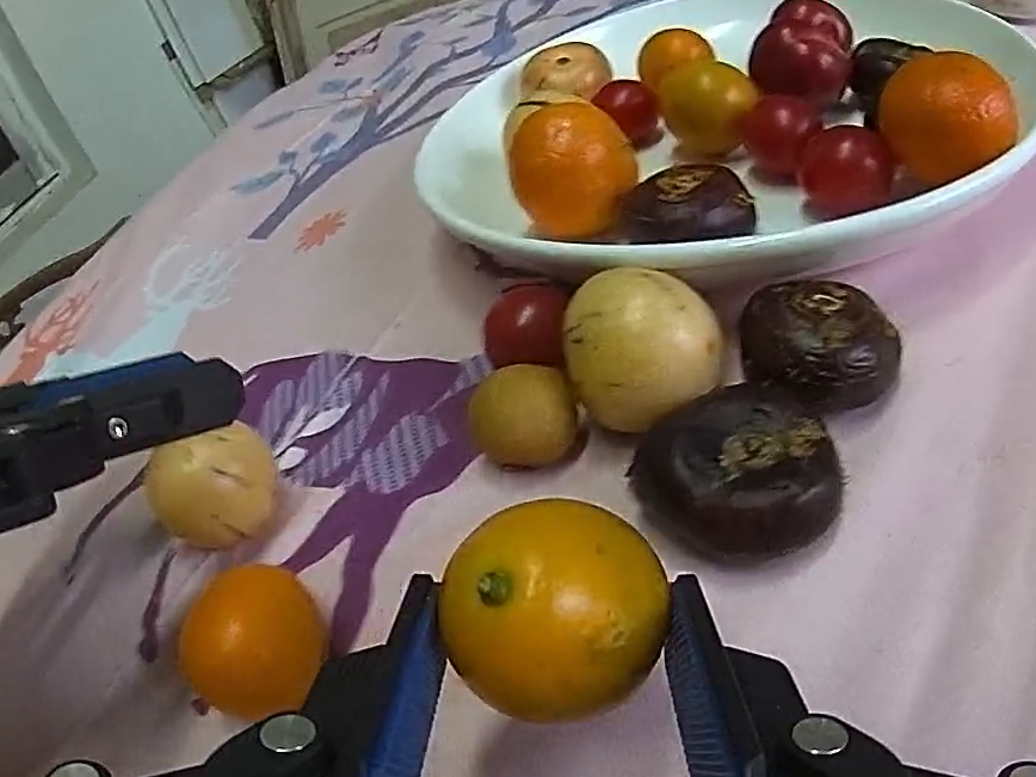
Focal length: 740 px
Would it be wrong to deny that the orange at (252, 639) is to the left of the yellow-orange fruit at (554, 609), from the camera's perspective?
yes
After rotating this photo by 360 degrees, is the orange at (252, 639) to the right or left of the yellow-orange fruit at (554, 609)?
left
